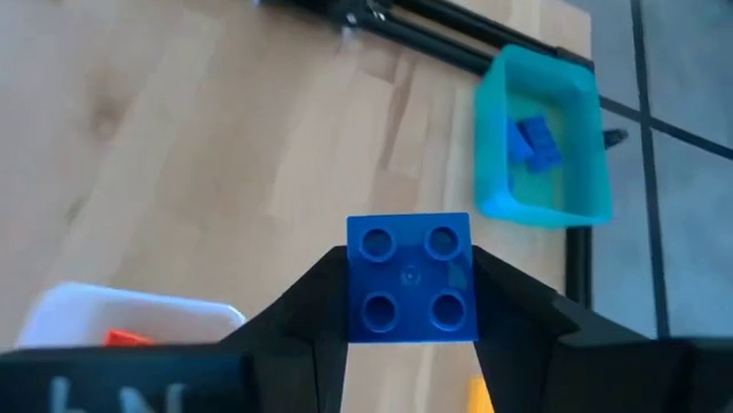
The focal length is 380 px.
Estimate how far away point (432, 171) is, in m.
0.409
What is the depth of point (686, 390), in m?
0.037
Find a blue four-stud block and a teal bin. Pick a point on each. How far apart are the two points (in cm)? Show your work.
Blue four-stud block: at (545, 158), depth ≈ 43.0 cm
Teal bin: at (535, 85), depth ≈ 45.1 cm
Offset in the image plane ≈ 9.2 cm
Depth offset = 45.1 − 43.0 = 2.1 cm
Straight-line distance = √(offset in the image plane² + depth offset²) = √(9.2² + 2.1²) = 9.4 cm
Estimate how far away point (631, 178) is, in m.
1.624
